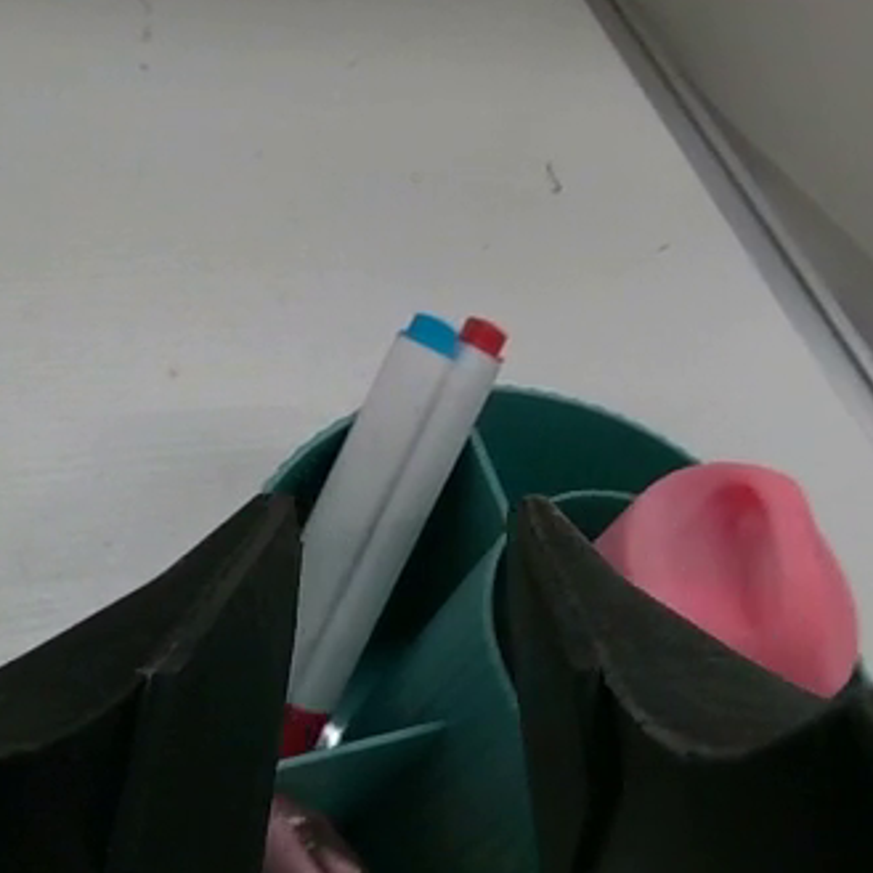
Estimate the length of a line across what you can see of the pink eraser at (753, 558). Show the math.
Physical size ≈ 3.7 cm
Opposite edges: (646, 489), (858, 626)
Size in pixels = √((858 - 646)² + (626 - 489)²) = 252 px
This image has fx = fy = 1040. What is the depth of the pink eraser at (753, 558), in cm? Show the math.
Distance from the camera = focal length · physical size / size in pixels = 1040 · 3.7 / 252 = 15.3 cm
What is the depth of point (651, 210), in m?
0.48
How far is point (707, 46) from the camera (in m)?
0.62
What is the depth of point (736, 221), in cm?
52.8
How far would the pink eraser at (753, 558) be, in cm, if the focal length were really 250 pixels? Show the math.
Distance from the camera = focal length · physical size / size in pixels = 250 · 3.7 / 252 = 3.7 cm
